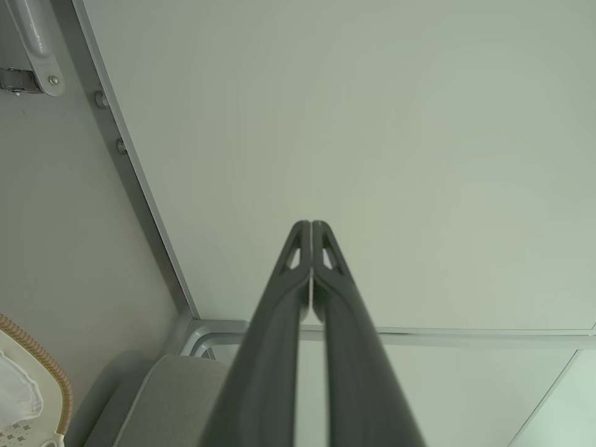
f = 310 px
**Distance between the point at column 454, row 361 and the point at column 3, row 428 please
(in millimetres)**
988 millimetres

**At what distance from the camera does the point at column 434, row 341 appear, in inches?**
33.3 inches

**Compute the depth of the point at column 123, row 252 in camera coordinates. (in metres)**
0.716 metres

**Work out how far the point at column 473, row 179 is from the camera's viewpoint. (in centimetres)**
57.7 centimetres

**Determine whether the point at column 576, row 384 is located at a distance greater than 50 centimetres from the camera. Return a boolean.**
true

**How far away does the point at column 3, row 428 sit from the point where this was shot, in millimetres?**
379 millimetres

